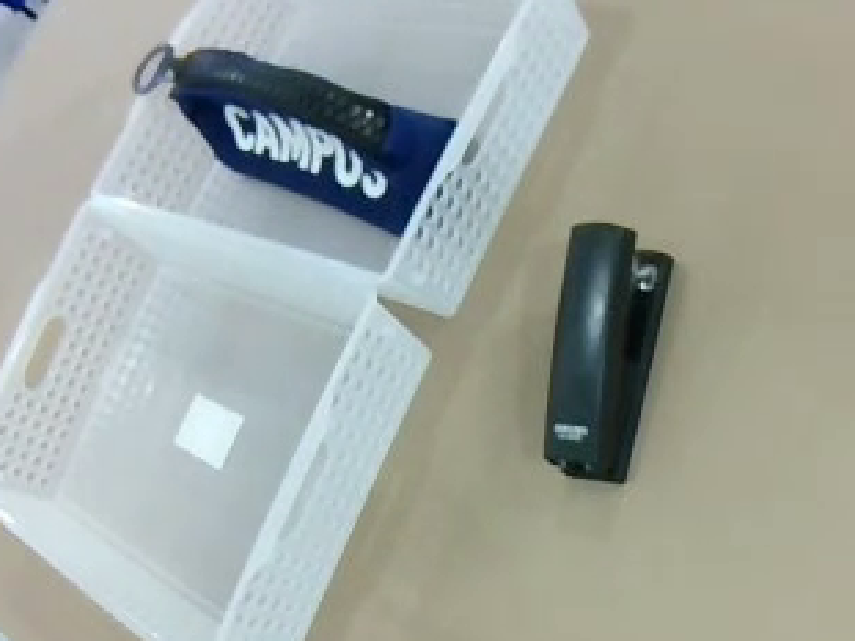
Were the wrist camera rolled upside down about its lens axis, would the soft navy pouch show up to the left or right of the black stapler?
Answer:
right
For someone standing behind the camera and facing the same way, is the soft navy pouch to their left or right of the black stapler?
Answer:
left
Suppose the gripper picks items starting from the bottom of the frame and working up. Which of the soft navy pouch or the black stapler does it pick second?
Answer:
the soft navy pouch
